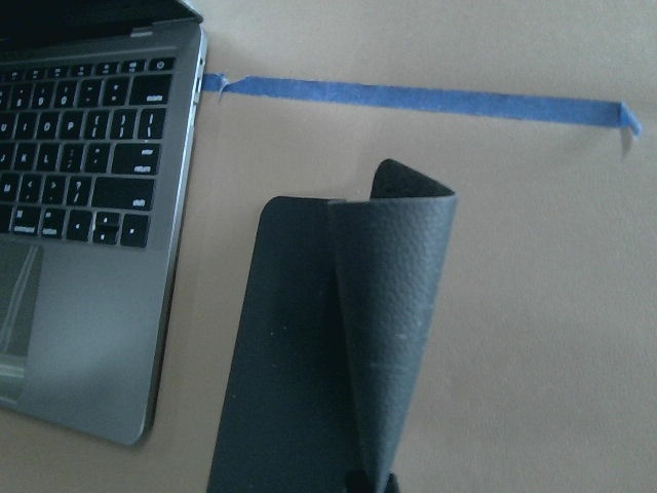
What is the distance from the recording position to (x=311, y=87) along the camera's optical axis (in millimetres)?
225

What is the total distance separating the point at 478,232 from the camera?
0.188 meters

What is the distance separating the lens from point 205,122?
0.245 meters

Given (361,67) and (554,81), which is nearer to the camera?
(554,81)

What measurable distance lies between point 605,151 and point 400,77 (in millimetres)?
88

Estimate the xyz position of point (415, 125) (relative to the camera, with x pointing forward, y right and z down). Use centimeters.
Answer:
(20.5, 3.7, -5.1)

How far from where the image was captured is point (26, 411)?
0.255 meters

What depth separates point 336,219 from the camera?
0.428 feet

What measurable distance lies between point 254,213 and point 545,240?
12.8cm

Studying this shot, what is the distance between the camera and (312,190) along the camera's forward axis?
219 millimetres

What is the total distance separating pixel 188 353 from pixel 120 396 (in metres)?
0.041

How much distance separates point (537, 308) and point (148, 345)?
0.177m

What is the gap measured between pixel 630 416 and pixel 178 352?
0.193 metres

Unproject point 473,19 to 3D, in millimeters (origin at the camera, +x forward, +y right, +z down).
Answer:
(202, 61, -96)

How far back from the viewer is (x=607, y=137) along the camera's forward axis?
178 mm

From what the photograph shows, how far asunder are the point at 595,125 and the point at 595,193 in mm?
26

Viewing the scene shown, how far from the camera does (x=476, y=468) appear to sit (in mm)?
179

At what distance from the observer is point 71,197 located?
0.261 m

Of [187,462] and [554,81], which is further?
[187,462]

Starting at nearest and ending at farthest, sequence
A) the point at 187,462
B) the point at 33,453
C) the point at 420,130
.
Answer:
the point at 420,130 < the point at 187,462 < the point at 33,453

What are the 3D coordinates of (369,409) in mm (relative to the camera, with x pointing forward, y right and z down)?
(131, 11, 45)

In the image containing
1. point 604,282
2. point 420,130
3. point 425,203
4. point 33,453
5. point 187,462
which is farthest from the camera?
point 33,453
